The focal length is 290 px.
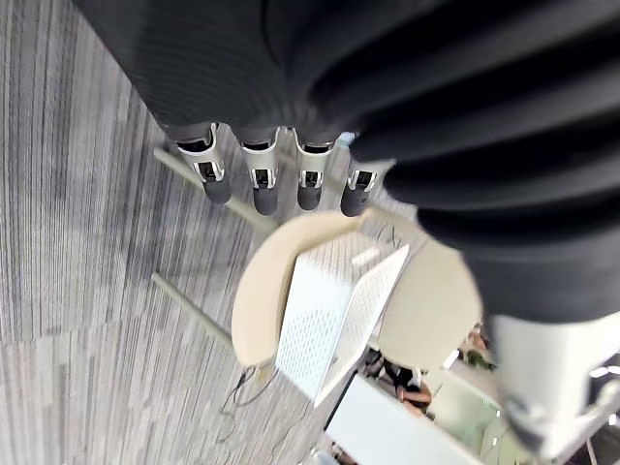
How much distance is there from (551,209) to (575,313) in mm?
39

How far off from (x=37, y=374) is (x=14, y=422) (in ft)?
0.48

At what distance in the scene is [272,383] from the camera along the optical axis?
1.69m

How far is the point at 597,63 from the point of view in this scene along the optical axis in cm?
5.0

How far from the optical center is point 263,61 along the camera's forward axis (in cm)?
6.1

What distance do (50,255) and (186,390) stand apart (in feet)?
2.43

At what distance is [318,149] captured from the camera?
13.9 centimetres

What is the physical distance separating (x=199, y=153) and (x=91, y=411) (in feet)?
3.56

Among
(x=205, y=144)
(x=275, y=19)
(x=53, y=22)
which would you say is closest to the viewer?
(x=275, y=19)

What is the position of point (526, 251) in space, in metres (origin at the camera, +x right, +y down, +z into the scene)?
(0.056, 0.002, 0.079)

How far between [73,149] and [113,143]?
70 millimetres

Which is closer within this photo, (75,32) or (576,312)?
(576,312)

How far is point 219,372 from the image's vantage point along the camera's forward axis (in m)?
1.23

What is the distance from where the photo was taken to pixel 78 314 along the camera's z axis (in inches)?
28.16

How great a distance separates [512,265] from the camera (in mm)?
87

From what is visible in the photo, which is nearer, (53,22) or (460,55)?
(460,55)

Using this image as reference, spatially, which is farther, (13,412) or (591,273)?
(13,412)

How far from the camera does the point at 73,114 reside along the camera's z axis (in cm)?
53.4

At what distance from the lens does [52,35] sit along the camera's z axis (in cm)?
46.8

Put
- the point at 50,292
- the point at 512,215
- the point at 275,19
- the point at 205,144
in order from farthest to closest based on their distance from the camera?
the point at 50,292 → the point at 205,144 → the point at 512,215 → the point at 275,19

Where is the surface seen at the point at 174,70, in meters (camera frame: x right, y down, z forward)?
(-0.034, -0.041, 0.069)

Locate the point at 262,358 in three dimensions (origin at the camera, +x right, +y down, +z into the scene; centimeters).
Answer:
(-11.8, 24.8, 62.3)

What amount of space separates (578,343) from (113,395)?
1140 millimetres
